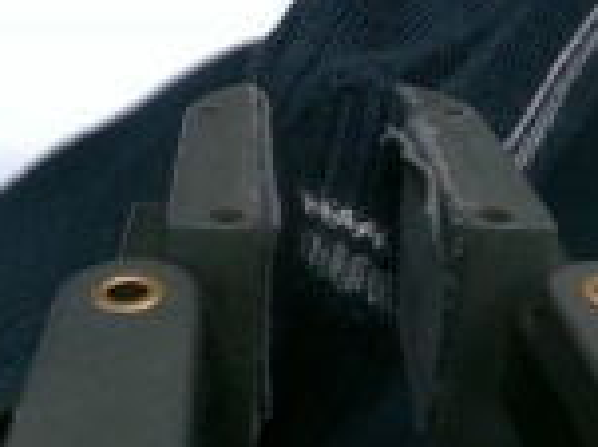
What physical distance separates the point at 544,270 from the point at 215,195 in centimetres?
3.2

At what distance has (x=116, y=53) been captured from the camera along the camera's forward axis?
0.957ft

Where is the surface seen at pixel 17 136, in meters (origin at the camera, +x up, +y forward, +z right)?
(0.027, 0.260, -0.087)

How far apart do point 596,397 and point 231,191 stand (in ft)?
0.13

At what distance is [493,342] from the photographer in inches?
3.41

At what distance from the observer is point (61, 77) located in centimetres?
28.2

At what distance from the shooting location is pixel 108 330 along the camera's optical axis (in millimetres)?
68

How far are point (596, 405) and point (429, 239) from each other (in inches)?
1.19

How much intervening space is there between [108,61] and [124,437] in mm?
247

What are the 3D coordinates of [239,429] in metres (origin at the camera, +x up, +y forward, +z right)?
(-0.020, 0.087, -0.006)

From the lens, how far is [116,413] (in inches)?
2.36

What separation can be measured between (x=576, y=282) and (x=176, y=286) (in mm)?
35

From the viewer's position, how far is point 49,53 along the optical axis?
0.951 ft

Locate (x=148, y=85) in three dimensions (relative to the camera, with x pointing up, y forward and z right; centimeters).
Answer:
(4.6, 28.0, -5.0)

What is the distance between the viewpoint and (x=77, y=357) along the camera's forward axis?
0.214 ft

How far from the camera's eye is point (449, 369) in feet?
0.29

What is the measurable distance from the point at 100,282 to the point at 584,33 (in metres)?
0.14

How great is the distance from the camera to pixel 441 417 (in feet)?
0.29
